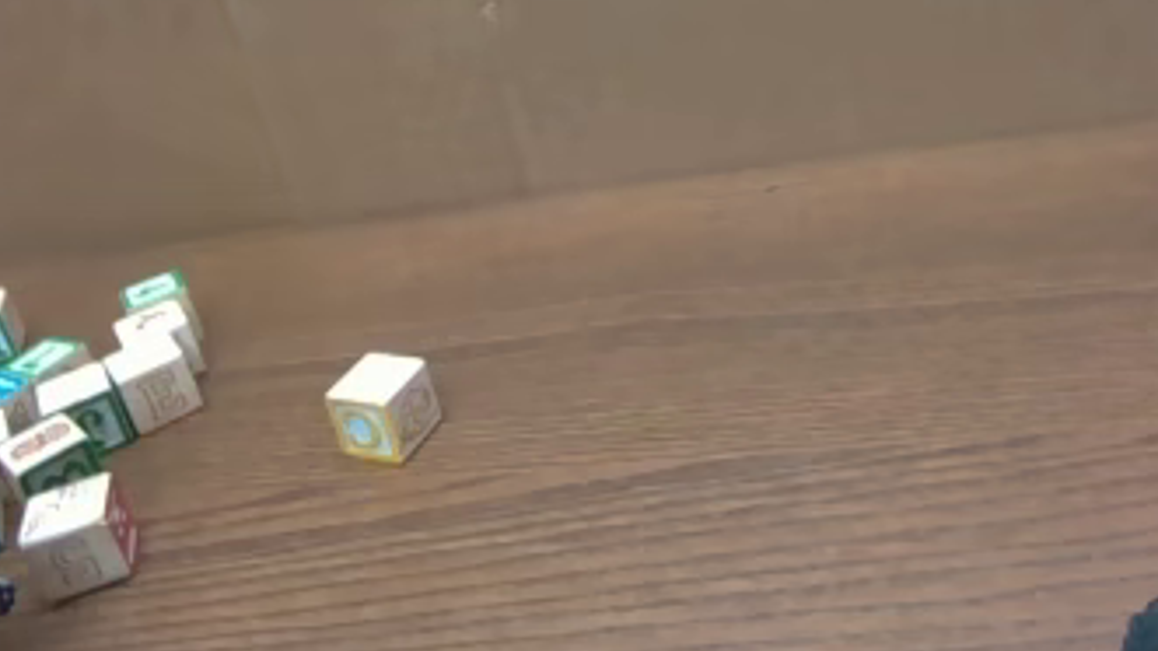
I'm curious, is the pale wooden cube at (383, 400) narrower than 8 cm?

yep

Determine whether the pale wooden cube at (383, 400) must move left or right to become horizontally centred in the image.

right

